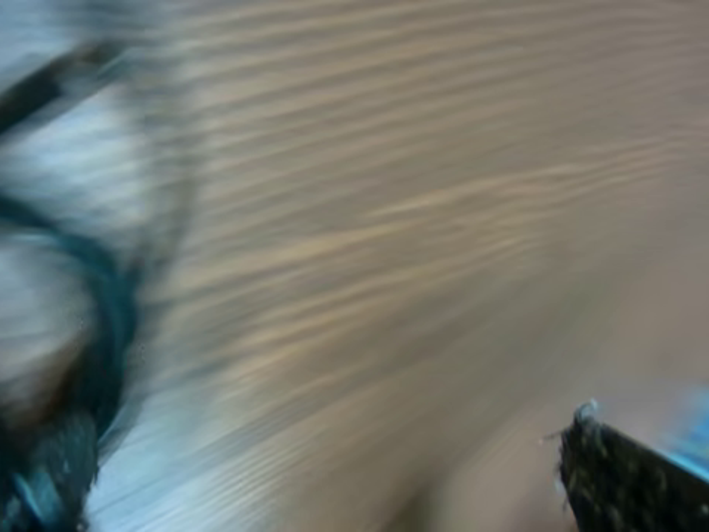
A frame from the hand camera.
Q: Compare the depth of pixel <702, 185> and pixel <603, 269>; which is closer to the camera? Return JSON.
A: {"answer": "pixel <603, 269>"}
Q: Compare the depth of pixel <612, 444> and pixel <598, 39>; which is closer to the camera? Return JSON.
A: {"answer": "pixel <612, 444>"}
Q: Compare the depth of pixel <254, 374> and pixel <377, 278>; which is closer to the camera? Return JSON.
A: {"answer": "pixel <254, 374>"}
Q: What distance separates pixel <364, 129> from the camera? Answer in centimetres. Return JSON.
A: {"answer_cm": 20.9}
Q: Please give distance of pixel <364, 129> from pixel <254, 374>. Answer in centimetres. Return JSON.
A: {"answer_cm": 11.4}
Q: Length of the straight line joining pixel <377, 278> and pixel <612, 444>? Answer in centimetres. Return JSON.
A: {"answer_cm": 15.3}
